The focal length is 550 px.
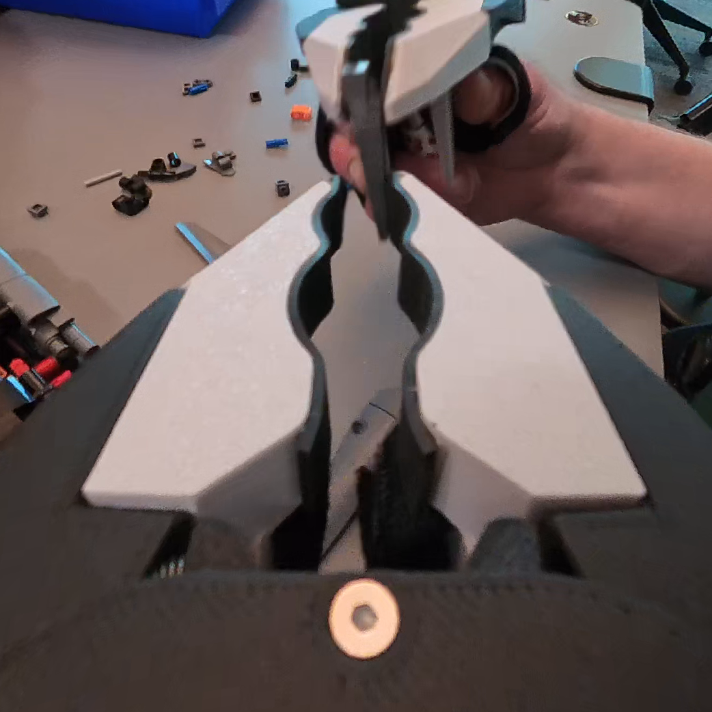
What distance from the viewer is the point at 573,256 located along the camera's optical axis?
0.333 m

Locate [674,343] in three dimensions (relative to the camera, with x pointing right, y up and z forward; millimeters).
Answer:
(212, 14, 367)

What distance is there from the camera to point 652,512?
0.066 m

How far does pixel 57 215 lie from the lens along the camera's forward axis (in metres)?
0.331

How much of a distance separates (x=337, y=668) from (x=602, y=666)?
0.022m

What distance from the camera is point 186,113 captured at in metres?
0.391

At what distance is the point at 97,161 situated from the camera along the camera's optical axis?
35.8 centimetres

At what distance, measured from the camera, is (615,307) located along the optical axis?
12.33 inches

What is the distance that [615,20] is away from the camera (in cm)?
52.1

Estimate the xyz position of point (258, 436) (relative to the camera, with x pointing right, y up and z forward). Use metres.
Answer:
(-0.012, -0.009, 0.074)

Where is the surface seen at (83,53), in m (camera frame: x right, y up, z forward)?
(-0.233, 0.261, 0.428)

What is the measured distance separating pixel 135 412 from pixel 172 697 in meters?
0.035

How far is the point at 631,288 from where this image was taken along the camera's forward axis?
1.051 ft

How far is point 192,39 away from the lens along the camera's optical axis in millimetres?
450
